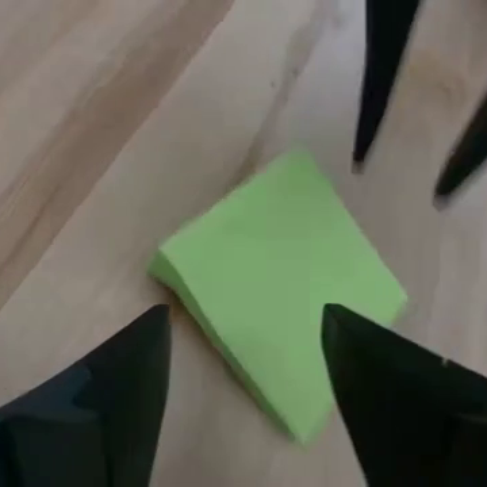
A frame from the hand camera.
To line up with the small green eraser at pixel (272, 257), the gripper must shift right.
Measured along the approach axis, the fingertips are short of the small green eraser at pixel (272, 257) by 1.7 inches.
